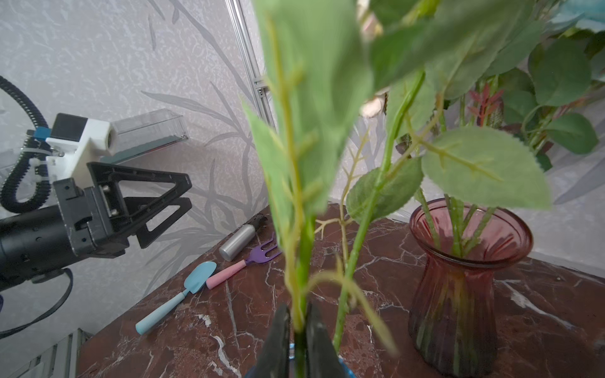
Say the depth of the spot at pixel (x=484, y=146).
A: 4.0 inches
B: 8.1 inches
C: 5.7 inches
A
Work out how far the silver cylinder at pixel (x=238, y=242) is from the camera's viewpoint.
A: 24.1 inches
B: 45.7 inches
A
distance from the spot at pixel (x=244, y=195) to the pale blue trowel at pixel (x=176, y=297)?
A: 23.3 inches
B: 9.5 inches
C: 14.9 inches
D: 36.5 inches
C
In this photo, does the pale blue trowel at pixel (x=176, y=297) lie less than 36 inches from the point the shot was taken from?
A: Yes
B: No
A
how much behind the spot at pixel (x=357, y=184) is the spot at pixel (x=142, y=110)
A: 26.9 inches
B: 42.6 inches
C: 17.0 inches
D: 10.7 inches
C
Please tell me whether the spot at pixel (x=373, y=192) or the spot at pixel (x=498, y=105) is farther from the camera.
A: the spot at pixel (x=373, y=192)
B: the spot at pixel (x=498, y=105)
B
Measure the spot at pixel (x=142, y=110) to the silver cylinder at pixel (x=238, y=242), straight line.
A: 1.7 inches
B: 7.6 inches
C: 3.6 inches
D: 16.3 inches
D
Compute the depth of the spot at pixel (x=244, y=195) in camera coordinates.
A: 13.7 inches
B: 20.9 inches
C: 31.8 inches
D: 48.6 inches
C
